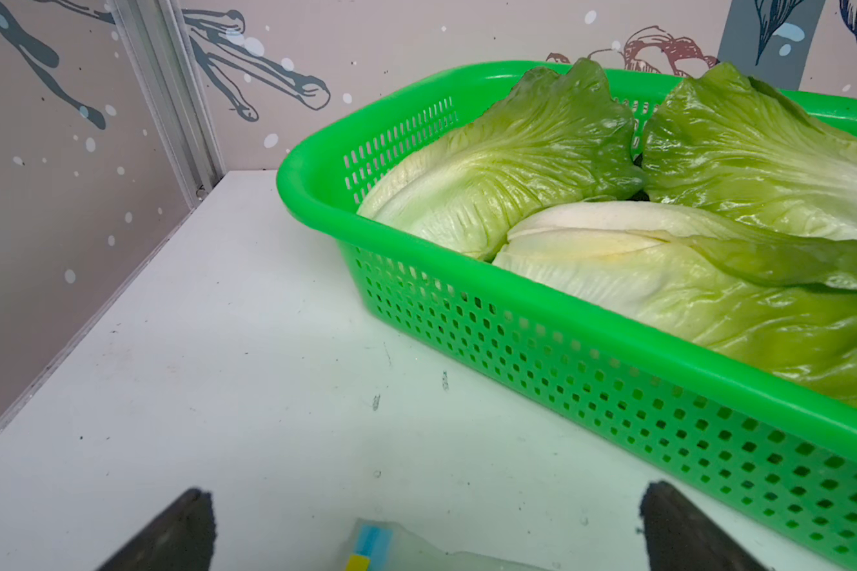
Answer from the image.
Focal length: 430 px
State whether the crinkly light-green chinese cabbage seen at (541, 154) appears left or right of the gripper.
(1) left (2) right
(2)
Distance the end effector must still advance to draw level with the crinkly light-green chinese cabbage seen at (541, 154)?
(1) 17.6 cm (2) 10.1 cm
(1)
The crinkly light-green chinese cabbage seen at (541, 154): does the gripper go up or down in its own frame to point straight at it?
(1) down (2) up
(2)
